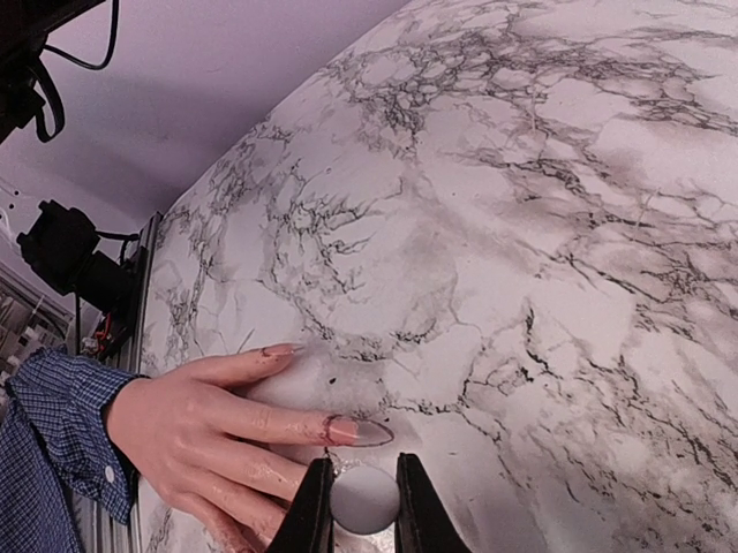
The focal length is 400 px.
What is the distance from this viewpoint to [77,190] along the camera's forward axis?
54.7 cm

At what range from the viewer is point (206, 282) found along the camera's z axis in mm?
318

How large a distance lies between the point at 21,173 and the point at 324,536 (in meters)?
0.74

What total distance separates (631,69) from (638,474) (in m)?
0.21

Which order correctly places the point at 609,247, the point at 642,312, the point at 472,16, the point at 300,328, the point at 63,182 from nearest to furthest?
1. the point at 642,312
2. the point at 609,247
3. the point at 300,328
4. the point at 472,16
5. the point at 63,182

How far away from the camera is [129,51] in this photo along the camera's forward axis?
47.3 cm

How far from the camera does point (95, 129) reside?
511 millimetres

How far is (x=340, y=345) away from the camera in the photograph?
0.613ft

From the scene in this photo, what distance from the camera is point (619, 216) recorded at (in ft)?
0.45

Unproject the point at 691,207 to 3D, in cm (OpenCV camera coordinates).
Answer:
(13.0, -2.6, 11.6)

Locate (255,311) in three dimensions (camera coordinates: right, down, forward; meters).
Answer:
(-0.067, 0.024, 0.248)

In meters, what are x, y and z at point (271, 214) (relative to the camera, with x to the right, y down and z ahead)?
(-0.072, -0.048, 0.318)

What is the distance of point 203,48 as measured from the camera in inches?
20.38

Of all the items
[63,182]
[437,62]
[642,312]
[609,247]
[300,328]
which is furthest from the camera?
[63,182]

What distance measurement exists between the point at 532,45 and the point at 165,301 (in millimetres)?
393

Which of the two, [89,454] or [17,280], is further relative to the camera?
[17,280]

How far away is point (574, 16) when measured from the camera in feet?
0.79

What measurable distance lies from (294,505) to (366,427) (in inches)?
2.76

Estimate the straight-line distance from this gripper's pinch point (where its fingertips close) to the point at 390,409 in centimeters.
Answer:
5.8

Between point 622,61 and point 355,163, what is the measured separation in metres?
0.20

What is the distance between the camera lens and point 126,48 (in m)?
0.47

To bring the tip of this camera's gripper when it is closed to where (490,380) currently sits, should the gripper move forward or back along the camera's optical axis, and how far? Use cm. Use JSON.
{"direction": "forward", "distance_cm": 3.9}

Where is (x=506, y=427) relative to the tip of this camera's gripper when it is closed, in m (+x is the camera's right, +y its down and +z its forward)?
(0.048, -0.001, 0.026)

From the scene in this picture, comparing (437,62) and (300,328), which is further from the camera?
(437,62)

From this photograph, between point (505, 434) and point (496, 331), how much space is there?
0.133ft

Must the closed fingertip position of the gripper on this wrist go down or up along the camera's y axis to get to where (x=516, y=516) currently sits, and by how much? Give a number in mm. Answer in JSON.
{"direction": "down", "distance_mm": 22}

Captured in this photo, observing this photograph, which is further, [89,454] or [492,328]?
[89,454]
